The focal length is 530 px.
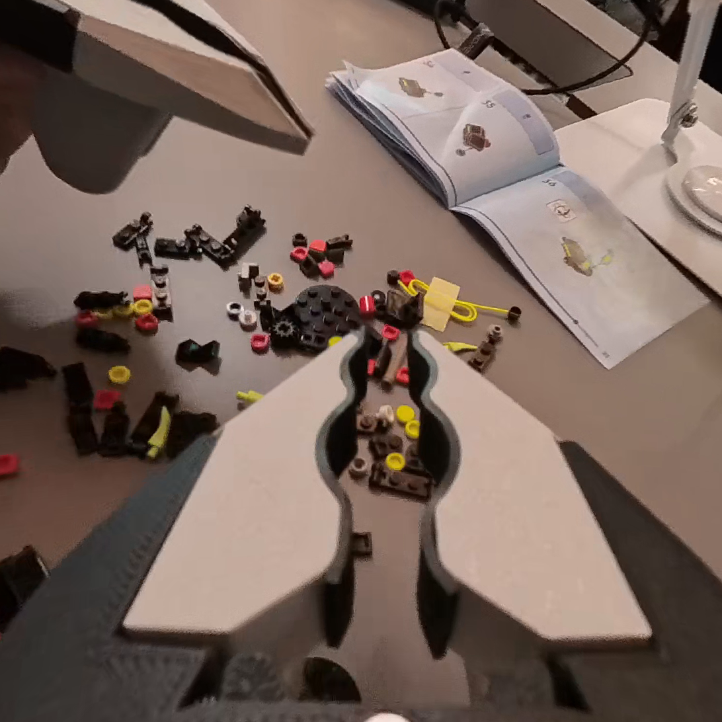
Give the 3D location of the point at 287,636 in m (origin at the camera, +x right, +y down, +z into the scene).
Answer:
(-0.009, 0.035, 0.067)

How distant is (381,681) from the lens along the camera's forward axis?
0.574 ft

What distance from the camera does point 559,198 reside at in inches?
13.01

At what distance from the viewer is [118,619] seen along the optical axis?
66 millimetres

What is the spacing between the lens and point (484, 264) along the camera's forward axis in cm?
29.9

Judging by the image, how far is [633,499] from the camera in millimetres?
79

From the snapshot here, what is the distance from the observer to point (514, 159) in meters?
0.341

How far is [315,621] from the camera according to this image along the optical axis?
69mm

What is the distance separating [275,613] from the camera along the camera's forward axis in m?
0.065

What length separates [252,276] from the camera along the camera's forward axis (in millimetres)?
265
